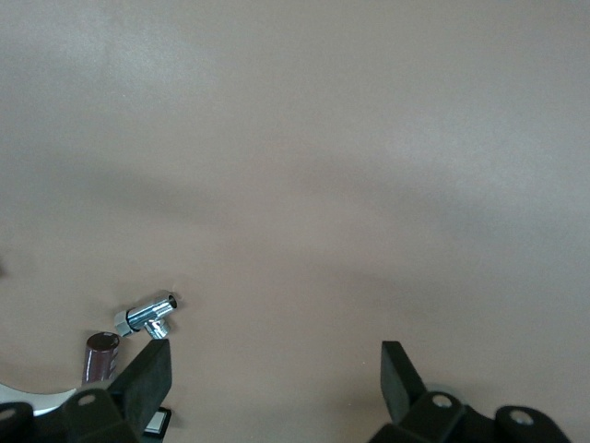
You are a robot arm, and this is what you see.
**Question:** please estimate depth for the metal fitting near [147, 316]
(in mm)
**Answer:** 341 mm

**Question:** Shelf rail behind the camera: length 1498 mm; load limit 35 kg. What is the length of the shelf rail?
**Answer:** 1498 mm

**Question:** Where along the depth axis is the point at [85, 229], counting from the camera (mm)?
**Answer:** 334 mm

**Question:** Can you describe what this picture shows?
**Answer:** A gripper's black fingers reach over a plain greyish-beige surface, with a shiny metal fitting, a dark brownish cylinder and part of a curved white object near the lower left.

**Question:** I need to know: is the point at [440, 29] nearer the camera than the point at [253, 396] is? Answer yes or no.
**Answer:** yes

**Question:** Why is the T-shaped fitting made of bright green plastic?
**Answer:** It isn't green; it looks like shiny silver metal.

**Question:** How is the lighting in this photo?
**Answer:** It is dim and soft, with faint bright patches reflecting off the surface.

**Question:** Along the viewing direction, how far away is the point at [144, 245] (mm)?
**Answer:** 341 mm

